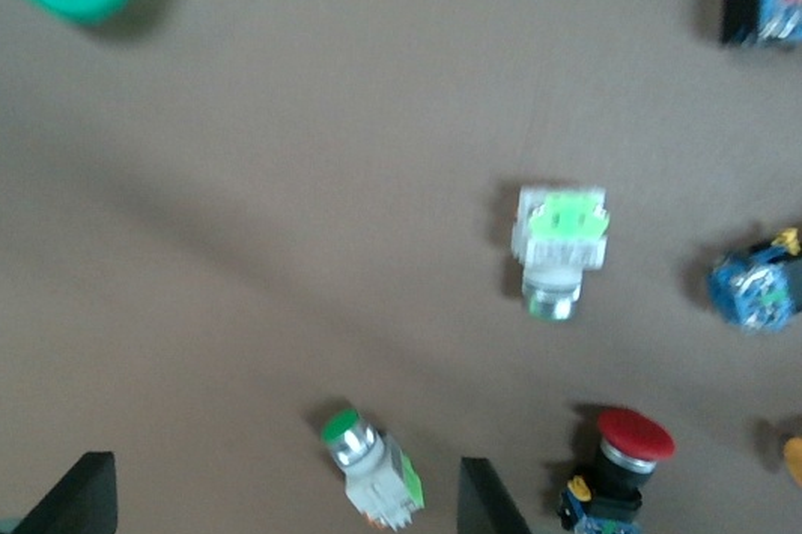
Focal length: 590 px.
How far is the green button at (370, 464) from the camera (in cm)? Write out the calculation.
Physical size ≈ 7.1 cm
Edges: (341, 411), (404, 525)
Size in the image = √((404 − 341)² + (525 − 411)²) = 130 px
Depth = focal length × physical size / size in the image = 590 × 7.1 / 130 = 32.2 cm
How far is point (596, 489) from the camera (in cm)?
32.0
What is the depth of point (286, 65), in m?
0.28
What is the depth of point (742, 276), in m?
0.28
